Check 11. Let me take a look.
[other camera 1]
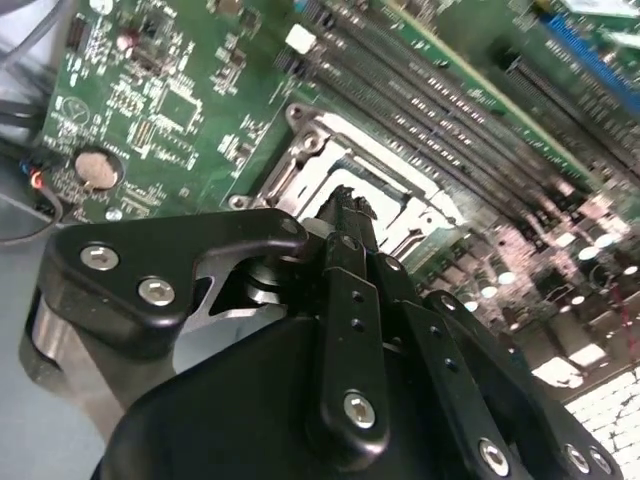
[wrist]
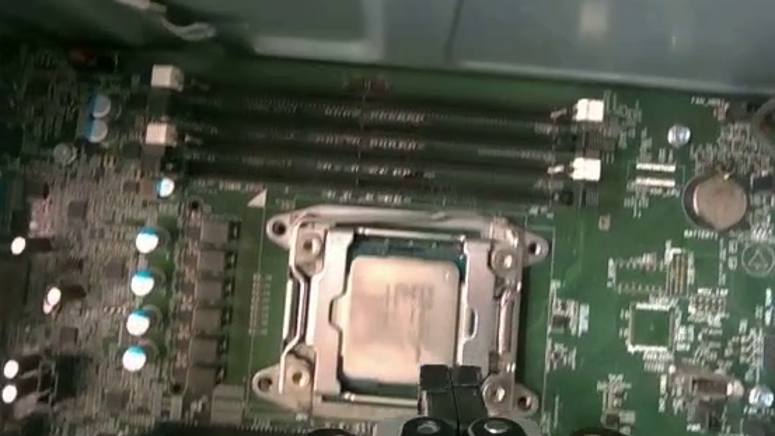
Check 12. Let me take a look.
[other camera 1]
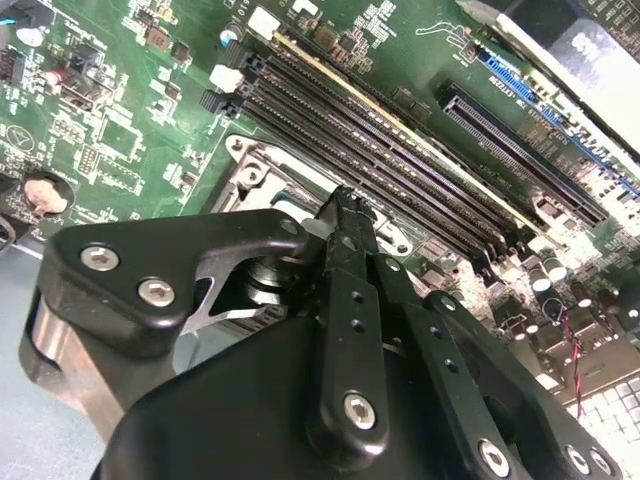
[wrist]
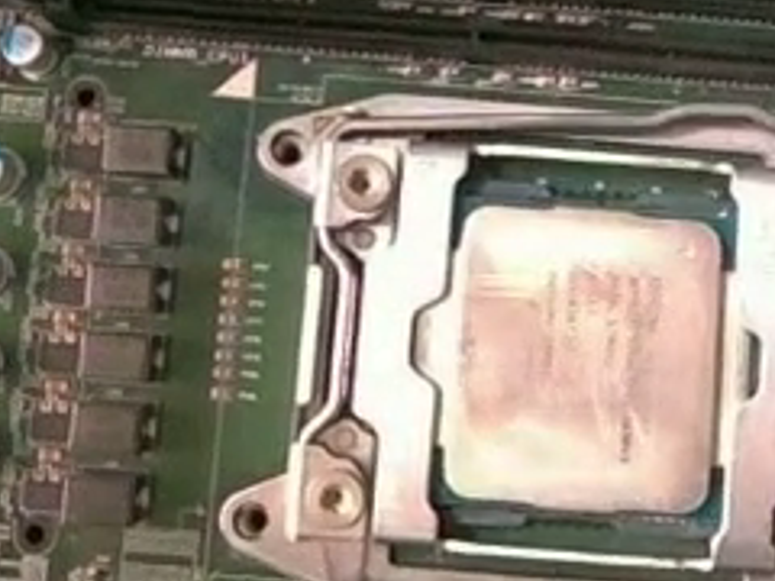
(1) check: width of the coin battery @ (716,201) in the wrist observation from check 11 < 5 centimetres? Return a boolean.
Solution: true
